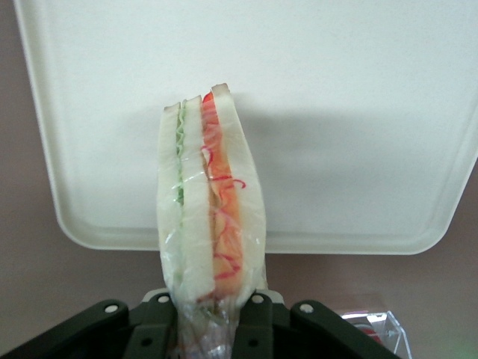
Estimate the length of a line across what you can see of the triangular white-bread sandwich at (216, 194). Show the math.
True size ≈ 4.4 cm
Opposite edges: (157, 199), (260, 192)
Apparent size = √((260 − 157)² + (199 − 192)²) = 103 px
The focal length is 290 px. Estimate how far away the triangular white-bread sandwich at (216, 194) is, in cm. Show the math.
Distance = focal length × true size ÷ apparent size = 290 × 4.4 ÷ 103 = 12.4 cm
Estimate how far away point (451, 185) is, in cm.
28.3
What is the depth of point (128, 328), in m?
0.106
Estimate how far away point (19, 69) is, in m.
0.218
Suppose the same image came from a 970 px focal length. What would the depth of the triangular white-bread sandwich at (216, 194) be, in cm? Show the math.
Distance = focal length × true size ÷ apparent size = 970 × 4.4 ÷ 103 = 41.4 cm
